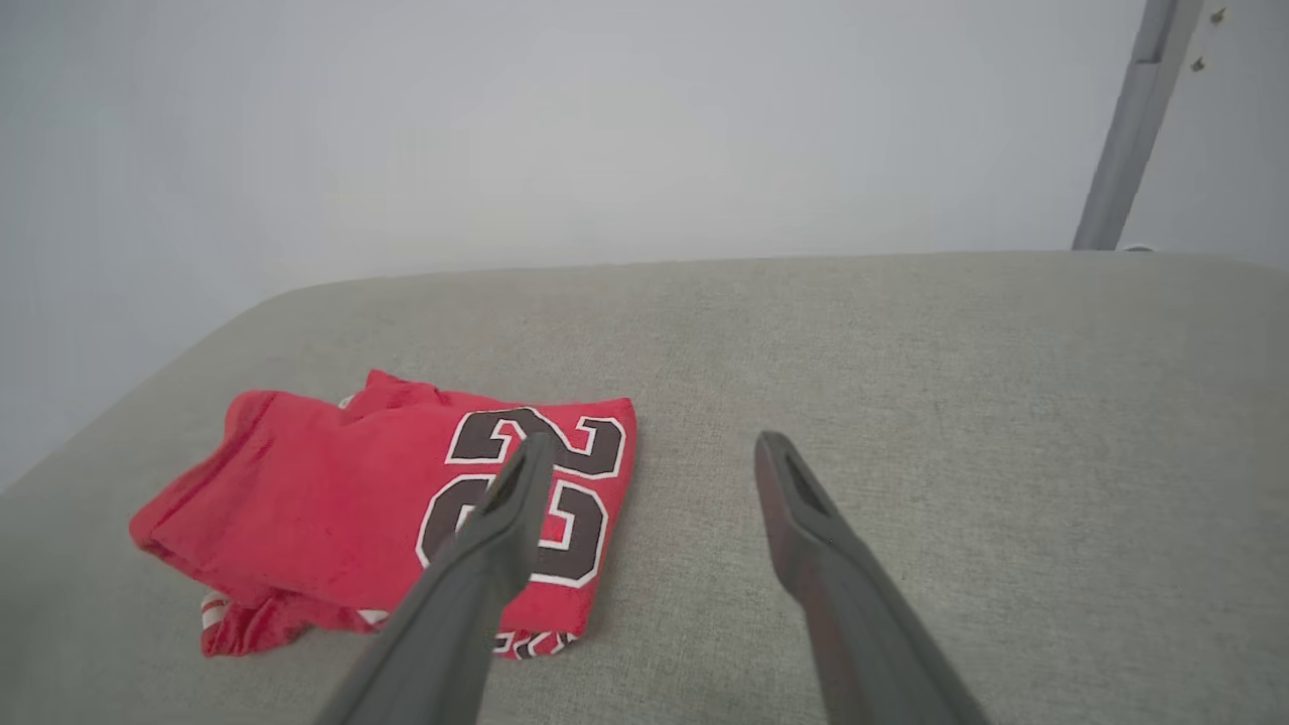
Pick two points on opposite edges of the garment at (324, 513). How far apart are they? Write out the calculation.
True size ≈ 22.3 cm
Edges: (138, 512), (618, 516)
Apparent size = √((618 − 138)² + (516 − 512)²) = 480 px
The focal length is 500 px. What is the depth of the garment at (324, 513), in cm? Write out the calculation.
Depth = focal length × true size ÷ apparent size = 500 × 22.3 ÷ 480 = 23.2 cm
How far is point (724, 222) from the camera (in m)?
0.597
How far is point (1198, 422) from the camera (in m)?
0.224
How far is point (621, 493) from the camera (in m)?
0.236
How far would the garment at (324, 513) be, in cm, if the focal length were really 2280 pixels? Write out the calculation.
Depth = focal length × true size ÷ apparent size = 2280 × 22.3 ÷ 480 = 105.9 cm
